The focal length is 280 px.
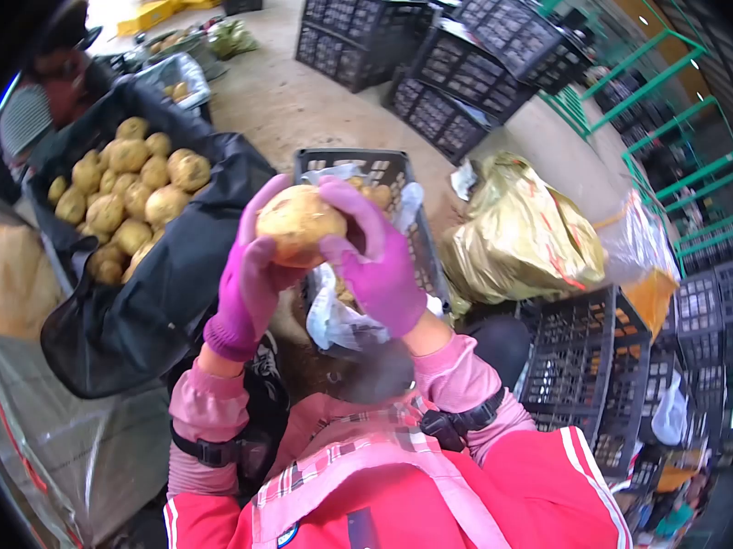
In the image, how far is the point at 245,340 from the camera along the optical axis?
232 millimetres

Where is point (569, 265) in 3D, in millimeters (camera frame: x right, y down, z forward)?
(425, -28, 482)

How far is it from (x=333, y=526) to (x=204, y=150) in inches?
20.42

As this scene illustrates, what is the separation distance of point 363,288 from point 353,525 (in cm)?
21.9

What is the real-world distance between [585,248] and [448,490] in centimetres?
67.1

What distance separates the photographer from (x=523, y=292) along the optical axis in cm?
66.6

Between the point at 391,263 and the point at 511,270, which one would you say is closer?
the point at 391,263

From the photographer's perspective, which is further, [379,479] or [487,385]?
[487,385]

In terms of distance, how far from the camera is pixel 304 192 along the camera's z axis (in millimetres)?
236

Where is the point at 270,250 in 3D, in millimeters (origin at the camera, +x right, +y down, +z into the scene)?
(-80, -21, 225)

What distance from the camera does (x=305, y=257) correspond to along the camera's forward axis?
253mm

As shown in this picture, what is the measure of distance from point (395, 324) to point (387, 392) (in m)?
0.600

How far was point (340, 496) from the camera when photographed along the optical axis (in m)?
0.180

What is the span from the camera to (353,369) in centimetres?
78.2

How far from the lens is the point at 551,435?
223mm

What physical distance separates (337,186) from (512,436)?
31.7 centimetres

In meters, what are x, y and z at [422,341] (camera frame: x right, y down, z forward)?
(0.058, 0.070, 0.285)

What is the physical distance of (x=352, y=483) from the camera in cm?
18.4

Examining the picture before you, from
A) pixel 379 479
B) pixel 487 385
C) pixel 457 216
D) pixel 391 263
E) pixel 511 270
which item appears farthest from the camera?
pixel 457 216

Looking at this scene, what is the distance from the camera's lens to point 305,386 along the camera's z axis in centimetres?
80.1

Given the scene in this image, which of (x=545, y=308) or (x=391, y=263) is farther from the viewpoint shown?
(x=545, y=308)

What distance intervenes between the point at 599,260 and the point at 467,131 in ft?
2.634

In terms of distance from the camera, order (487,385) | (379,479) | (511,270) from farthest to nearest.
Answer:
(511,270) → (487,385) → (379,479)
